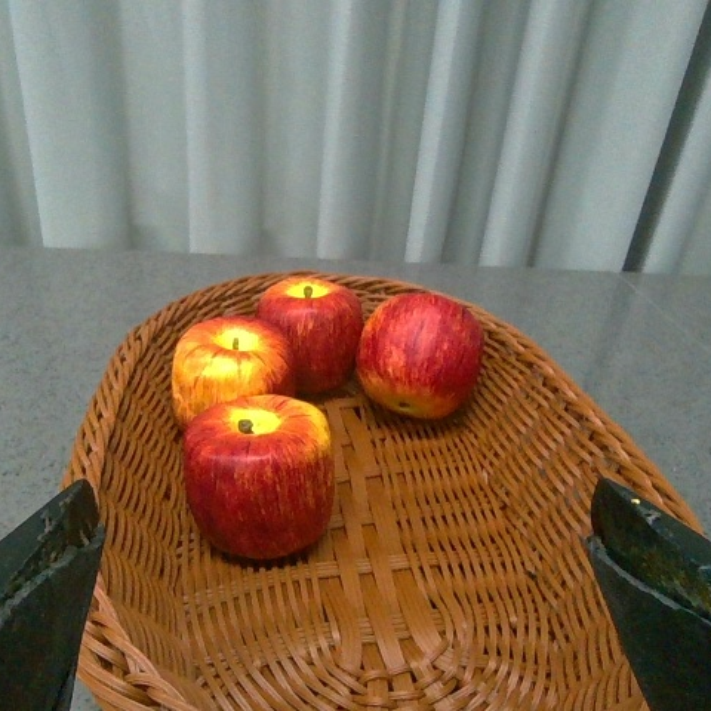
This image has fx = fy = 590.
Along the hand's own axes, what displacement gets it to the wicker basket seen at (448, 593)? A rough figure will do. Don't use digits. right: six centimetres, down: fourteen centimetres and forward: nine centimetres
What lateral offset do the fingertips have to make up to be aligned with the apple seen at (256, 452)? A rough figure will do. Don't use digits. left: two centimetres
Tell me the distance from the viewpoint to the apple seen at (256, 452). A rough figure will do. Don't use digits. twenty-four centimetres
